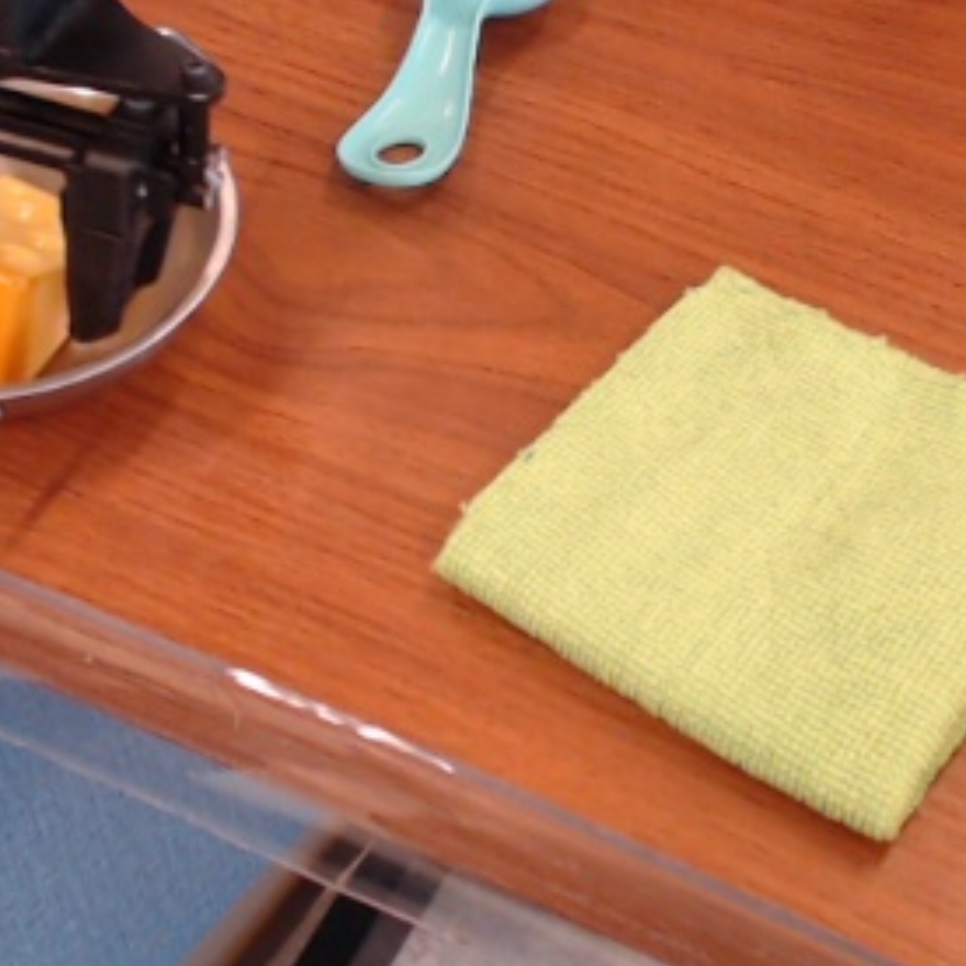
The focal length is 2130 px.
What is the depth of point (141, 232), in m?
0.431
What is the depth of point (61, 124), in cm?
43.0
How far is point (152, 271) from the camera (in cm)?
46.3
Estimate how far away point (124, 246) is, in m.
0.429
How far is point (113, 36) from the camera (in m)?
0.425
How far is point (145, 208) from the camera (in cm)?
42.9
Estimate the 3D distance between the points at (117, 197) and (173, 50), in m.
0.031
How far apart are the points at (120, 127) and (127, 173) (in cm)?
1.1
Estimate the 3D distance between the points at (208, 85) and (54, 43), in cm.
3.2
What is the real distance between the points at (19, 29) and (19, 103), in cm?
2.7
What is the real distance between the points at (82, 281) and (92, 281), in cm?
0.3
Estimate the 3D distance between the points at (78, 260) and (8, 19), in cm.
5.4
